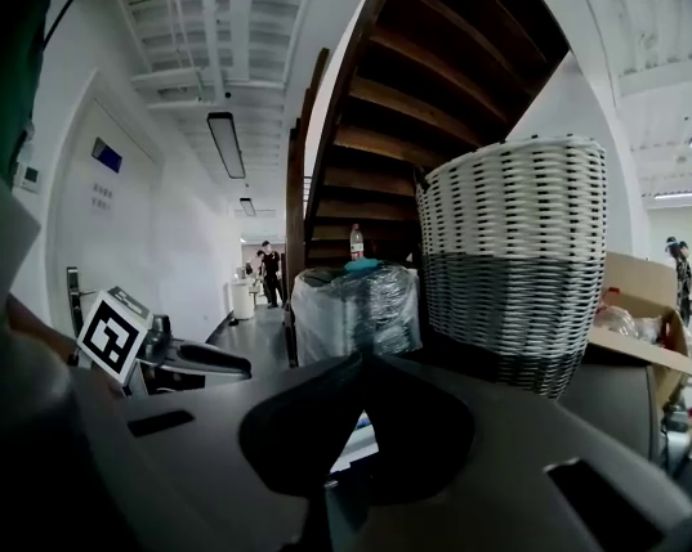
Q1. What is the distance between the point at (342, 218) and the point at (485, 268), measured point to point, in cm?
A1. About 139.3 cm apart.

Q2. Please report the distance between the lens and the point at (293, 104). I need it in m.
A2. I'd estimate 1.268 m.

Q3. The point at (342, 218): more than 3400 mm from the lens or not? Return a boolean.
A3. False

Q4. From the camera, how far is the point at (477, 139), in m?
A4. Somewhere near 1.084 m.

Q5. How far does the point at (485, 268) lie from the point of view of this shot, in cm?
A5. It's 23.1 cm away.

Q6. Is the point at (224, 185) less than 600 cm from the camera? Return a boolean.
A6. True

